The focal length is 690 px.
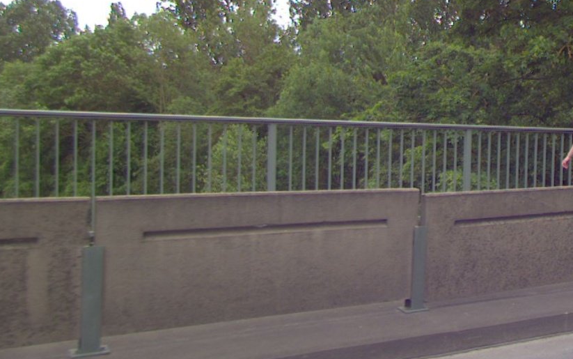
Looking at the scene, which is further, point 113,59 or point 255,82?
point 113,59

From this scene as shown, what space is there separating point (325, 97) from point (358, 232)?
31696 mm

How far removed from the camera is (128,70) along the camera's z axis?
224ft

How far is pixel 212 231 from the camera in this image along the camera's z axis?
426 centimetres

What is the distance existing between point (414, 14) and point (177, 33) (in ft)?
88.8

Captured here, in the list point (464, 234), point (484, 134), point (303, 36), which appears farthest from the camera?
point (303, 36)

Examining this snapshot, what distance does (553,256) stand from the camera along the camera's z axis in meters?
5.31

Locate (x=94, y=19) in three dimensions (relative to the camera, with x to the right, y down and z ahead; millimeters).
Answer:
(-17604, -14439, 67639)

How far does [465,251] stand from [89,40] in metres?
71.6

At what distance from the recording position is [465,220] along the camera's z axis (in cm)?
494

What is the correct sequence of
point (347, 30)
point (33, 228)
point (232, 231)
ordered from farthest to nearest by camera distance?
point (347, 30) → point (232, 231) → point (33, 228)

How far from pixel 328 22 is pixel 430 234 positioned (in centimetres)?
5064

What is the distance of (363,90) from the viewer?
32857mm

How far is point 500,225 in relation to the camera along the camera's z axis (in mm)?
5052

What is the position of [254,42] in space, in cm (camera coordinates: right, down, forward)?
(-224, -959, 5065)

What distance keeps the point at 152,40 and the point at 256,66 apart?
22507 millimetres

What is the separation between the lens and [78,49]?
6752 cm

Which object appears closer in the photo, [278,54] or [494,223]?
[494,223]

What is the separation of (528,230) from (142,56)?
60684 millimetres

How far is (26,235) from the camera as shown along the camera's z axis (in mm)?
3905

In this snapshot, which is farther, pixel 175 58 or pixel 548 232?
pixel 175 58

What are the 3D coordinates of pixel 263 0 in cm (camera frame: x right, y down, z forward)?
(-158, -1238, 4980)

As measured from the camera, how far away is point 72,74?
247 ft
